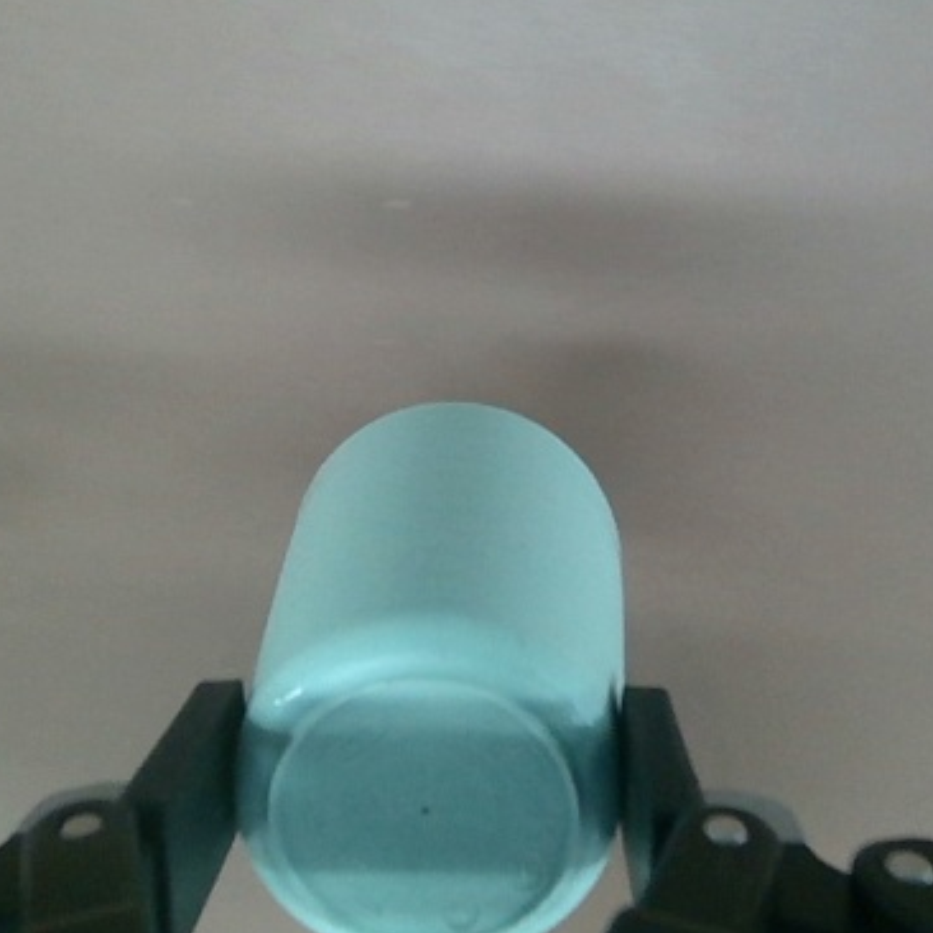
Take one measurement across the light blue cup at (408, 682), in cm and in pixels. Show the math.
Physical span ≈ 5.4 cm
Endpoints: (255, 676), (621, 691)
Span in the image = √((621 − 255)² + (691 − 676)²) = 366 px
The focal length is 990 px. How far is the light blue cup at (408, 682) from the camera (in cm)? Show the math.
Depth = focal length × physical span / span in the image = 990 × 5.4 / 366 = 14.6 cm
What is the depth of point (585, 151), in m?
0.386
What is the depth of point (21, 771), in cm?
47.8
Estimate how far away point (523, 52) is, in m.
0.378
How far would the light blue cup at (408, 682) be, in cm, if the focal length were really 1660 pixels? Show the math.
Depth = focal length × physical span / span in the image = 1660 × 5.4 / 366 = 24.5 cm
